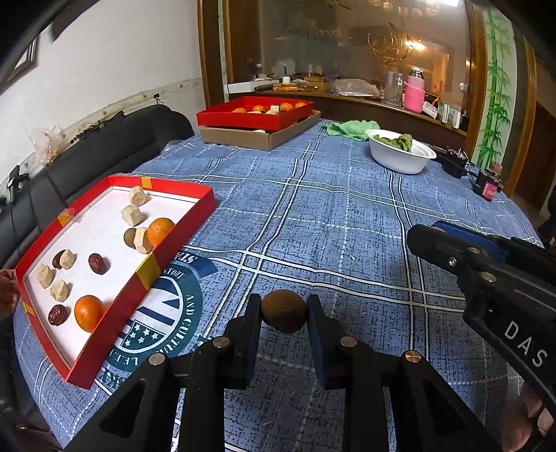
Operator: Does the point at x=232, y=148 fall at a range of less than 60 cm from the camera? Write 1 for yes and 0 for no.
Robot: 1
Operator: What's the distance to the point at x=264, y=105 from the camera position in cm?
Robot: ~56.3 cm
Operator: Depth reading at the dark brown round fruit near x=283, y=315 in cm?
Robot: ~10.5 cm
